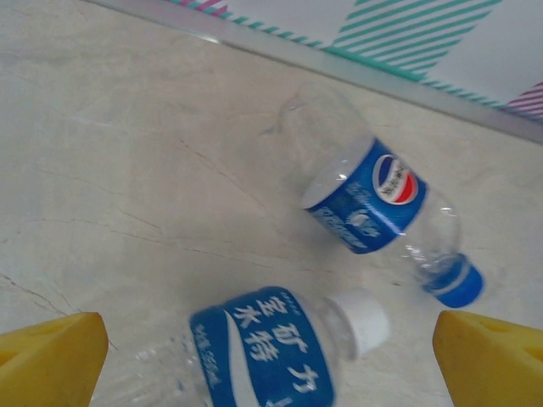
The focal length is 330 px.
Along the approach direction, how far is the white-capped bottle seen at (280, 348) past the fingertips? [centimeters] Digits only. 2.3
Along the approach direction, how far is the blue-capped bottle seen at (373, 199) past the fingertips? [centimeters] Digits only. 8.0
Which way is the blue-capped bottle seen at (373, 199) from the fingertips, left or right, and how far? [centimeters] right: 5.2
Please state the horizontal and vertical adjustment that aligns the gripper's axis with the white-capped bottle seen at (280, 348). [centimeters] right: 0.5 / down: 3.4
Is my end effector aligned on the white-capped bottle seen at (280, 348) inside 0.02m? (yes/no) no
